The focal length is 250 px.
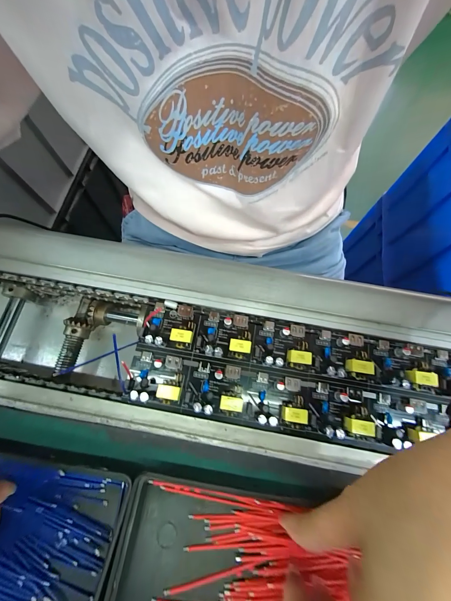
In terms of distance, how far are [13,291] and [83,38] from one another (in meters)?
0.266

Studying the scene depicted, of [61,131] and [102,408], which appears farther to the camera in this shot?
[61,131]

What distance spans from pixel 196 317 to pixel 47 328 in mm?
237

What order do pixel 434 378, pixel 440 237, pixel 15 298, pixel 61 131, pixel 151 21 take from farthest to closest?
pixel 61 131 → pixel 440 237 → pixel 15 298 → pixel 434 378 → pixel 151 21

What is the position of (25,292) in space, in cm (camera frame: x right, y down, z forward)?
(-24.9, -1.0, 30.6)

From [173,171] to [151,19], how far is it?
0.106 meters

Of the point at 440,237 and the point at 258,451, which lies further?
the point at 440,237

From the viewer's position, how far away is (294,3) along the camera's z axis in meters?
0.133

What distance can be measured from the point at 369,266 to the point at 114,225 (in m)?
0.889

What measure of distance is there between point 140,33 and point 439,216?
0.688 m

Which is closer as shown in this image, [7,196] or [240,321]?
[240,321]

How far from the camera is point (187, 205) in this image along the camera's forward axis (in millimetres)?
273

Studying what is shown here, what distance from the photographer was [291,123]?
7.25 inches

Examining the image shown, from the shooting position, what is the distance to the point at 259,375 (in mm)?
214

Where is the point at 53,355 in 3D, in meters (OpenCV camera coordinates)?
(-0.222, 0.071, 0.317)

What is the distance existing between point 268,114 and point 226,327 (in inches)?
6.77

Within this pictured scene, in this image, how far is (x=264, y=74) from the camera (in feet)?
0.549

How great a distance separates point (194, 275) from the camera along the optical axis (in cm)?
23.5

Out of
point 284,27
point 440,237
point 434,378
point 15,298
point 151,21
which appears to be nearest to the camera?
point 284,27

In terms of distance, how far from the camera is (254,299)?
223mm

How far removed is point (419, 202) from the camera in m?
0.648

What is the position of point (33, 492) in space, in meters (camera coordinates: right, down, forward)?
(-0.131, 0.132, 0.168)

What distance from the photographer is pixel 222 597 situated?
0.490 feet
